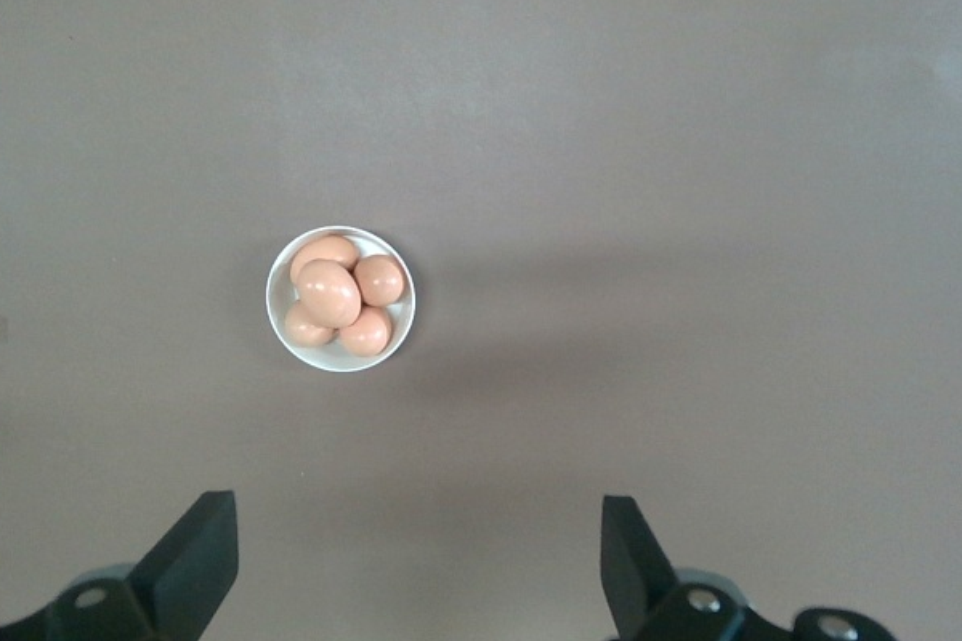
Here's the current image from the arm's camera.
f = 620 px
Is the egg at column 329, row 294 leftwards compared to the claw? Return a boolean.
True
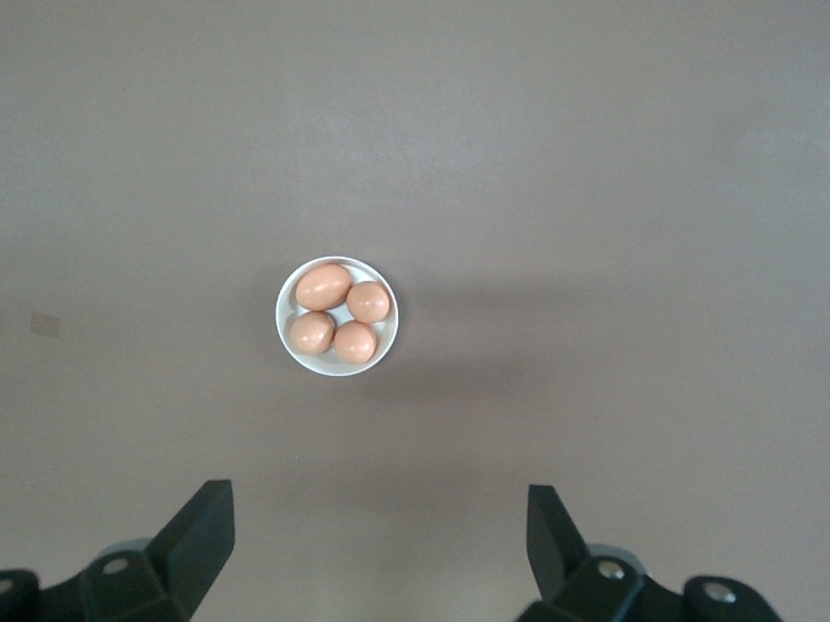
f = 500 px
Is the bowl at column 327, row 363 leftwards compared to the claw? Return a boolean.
True
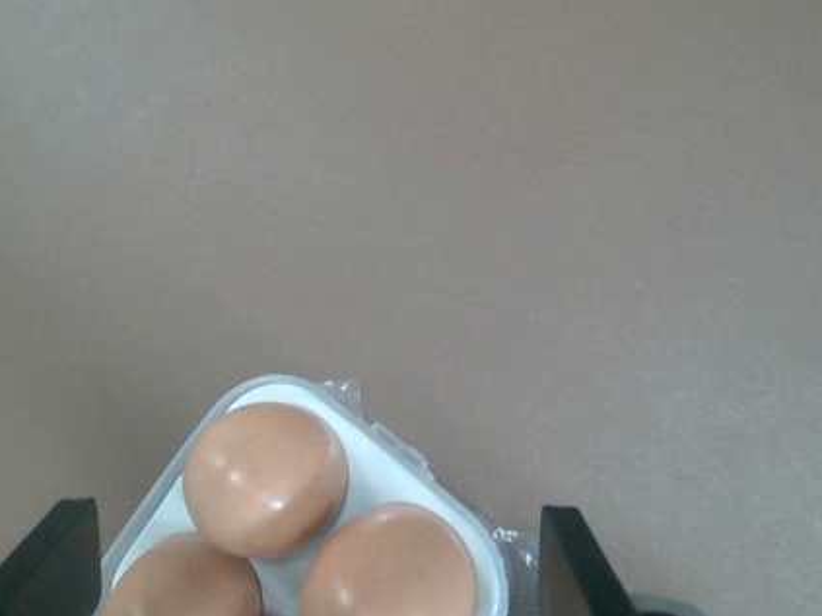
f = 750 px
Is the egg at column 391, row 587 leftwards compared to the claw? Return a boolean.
False
